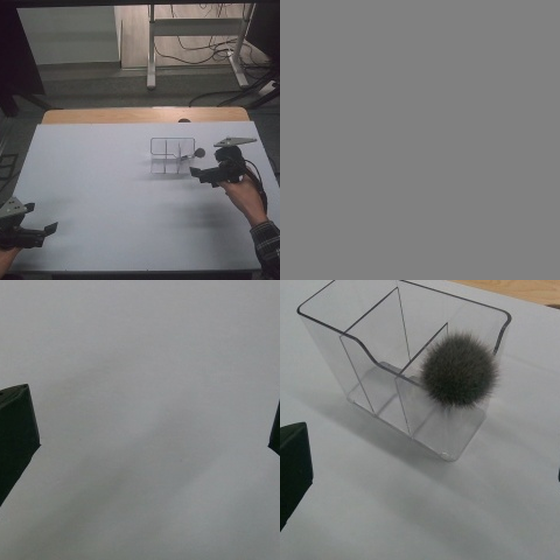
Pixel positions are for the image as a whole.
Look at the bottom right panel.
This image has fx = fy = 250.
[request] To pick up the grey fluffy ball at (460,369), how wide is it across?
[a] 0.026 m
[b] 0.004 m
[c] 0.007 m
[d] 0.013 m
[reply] a
